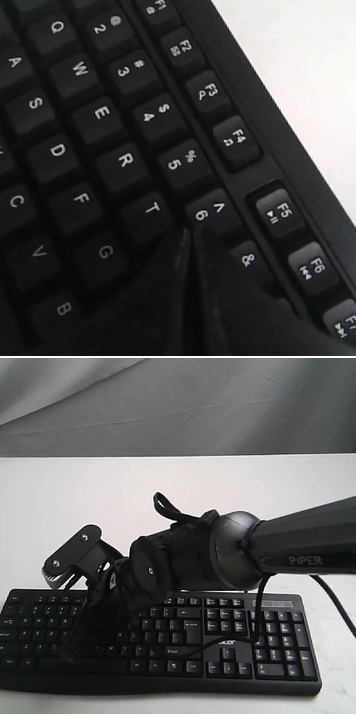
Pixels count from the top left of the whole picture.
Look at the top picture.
> What is the depth value of the keyboard @ (57,151)?
(A) 80 mm (B) 140 mm
B
> Should the end effector go left or right so it's aligned with the keyboard @ (57,151)?
(A) right (B) left
B
> Using the camera on the wrist, should the hand be nudged up or down to point right at the keyboard @ (57,151)?
(A) down (B) up
B
